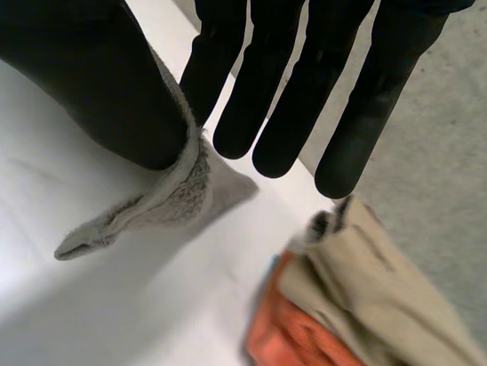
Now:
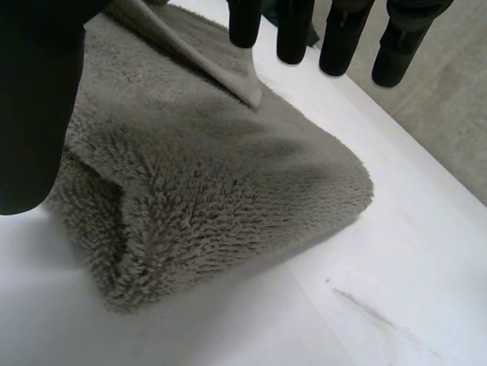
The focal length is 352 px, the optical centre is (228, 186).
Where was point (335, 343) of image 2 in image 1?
out of view
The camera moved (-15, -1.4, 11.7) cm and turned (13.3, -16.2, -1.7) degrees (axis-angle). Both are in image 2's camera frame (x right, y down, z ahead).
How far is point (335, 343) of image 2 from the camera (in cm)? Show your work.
Match in image 1: out of view, so can't triangulate
Estimated depth ≈ 16.6 cm
